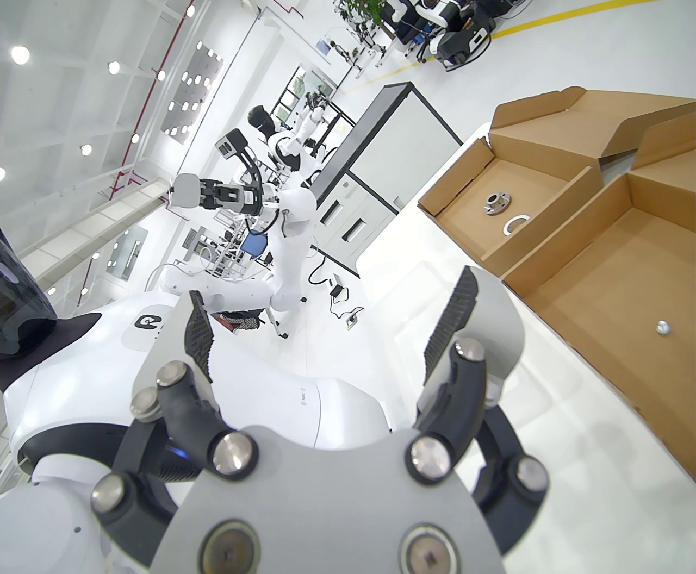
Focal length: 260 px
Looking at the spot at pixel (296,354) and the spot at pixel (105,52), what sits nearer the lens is the spot at pixel (296,354).
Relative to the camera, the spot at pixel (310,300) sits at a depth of 3.29 metres.
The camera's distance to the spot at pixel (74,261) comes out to 4.35 metres.
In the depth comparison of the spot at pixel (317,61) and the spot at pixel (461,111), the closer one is the spot at pixel (461,111).
